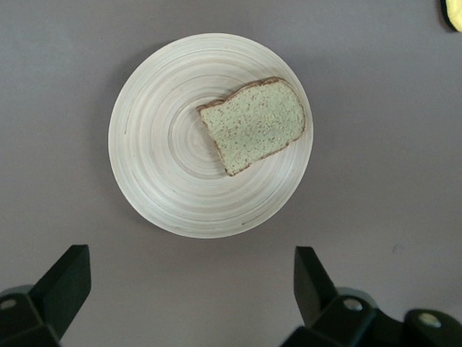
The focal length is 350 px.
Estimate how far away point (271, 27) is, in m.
0.531
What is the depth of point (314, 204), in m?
0.611
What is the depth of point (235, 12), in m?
0.513
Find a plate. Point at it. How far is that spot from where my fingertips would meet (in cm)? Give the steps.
Where the fingertips would meet: pixel (192, 267), depth ≈ 16.4 cm
Plate: pixel (170, 174), depth ≈ 52.0 cm
Forward = object depth - fingertip depth = 52.0 - 16.4 = 35.6 cm
Right of the fingertips ≈ -5.5 cm
Down from the fingertips ≈ -0.4 cm
Distance = sqrt(forward^2 + right^2 + down^2) = sqrt(35.6^2 + (-5.5)^2 + (-0.4)^2) = 36.0 cm
